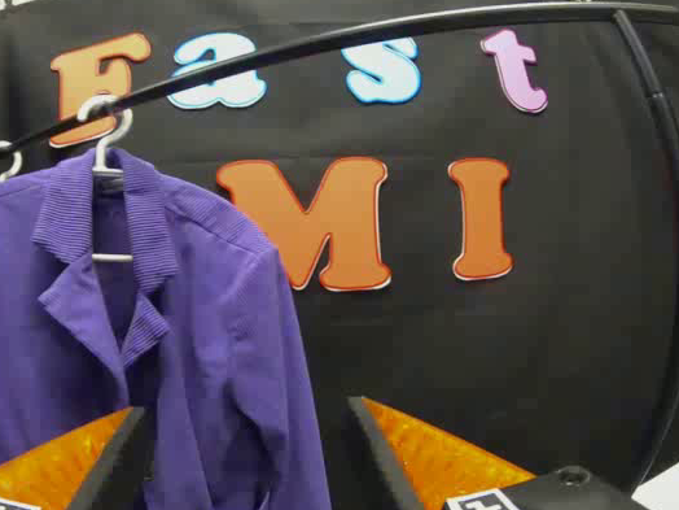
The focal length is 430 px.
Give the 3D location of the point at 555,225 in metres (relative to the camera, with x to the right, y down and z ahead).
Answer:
(0.566, -0.076, 0.988)

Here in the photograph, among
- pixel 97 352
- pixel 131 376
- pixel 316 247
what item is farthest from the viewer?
pixel 316 247

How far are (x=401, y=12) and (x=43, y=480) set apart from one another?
115.6 centimetres

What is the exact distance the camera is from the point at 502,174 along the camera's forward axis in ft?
3.114

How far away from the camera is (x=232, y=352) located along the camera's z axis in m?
0.374

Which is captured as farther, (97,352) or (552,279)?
(552,279)

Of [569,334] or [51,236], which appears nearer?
[51,236]

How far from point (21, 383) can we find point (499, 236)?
0.963m

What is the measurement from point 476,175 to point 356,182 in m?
0.294

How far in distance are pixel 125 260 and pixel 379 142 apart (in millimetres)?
659

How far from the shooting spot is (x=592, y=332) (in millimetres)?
1033

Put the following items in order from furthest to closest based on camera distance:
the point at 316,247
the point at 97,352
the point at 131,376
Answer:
1. the point at 316,247
2. the point at 131,376
3. the point at 97,352

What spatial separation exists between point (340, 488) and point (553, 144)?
1134 millimetres

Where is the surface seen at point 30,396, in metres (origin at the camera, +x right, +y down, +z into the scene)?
(-0.280, 0.161, 0.297)

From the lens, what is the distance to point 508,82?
953 millimetres

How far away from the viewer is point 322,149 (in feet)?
2.820

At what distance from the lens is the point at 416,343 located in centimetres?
93.6

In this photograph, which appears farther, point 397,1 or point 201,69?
point 397,1

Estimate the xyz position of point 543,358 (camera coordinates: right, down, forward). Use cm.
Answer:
(56.1, 31.2, 100.8)

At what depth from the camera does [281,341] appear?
0.406m

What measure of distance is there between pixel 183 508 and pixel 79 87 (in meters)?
0.967

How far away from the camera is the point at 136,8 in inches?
30.99

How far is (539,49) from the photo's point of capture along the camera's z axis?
0.977 m
